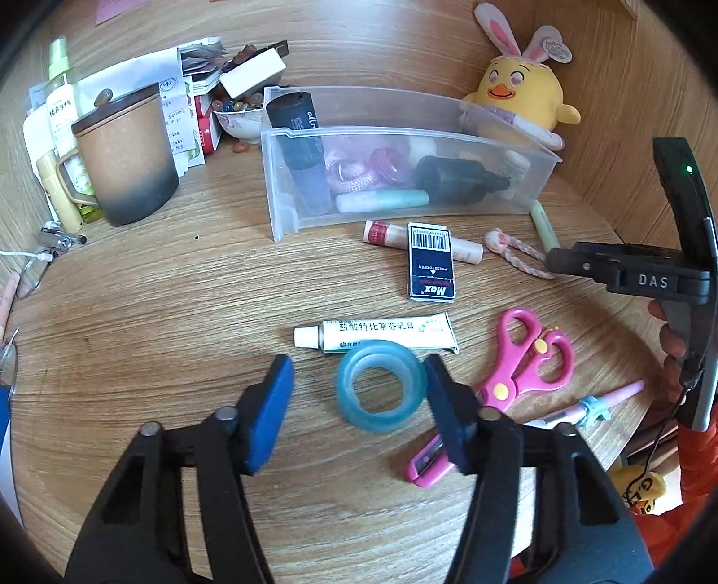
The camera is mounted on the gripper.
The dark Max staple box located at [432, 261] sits 16 cm from the camera.
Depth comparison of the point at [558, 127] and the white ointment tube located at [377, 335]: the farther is the point at [558, 127].
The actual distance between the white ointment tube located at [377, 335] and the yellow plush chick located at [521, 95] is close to 39 cm.
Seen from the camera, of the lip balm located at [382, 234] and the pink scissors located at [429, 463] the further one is the lip balm.
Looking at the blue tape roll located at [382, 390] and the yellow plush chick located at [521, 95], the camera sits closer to the blue tape roll.
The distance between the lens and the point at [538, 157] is 18 cm.
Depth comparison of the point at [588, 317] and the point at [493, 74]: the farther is the point at [493, 74].
